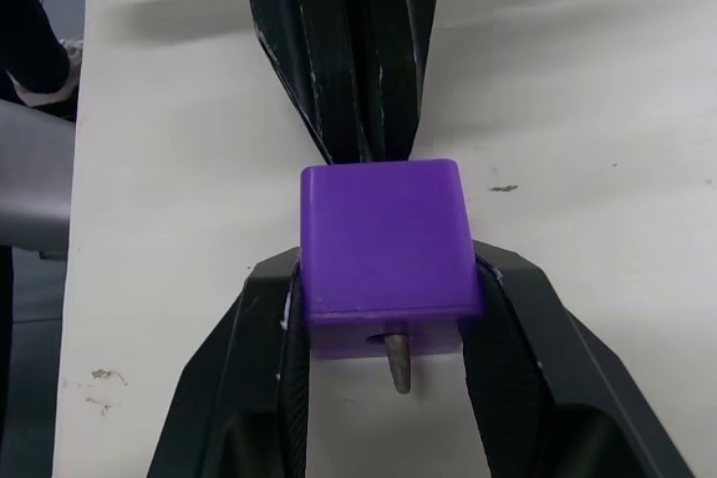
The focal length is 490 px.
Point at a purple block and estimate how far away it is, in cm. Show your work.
Pixel: (387, 245)
Edges: (300, 264), (473, 254)
Apparent size = sqrt((473 - 300)**2 + (264 - 254)**2) = 173 px
Actual size ~ 2.8 cm
Distance from the camera = focal length * actual size / apparent size = 490 * 2.8 / 173 = 7.9 cm
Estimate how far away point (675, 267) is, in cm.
10.1
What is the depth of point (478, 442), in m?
0.09
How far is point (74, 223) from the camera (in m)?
0.11
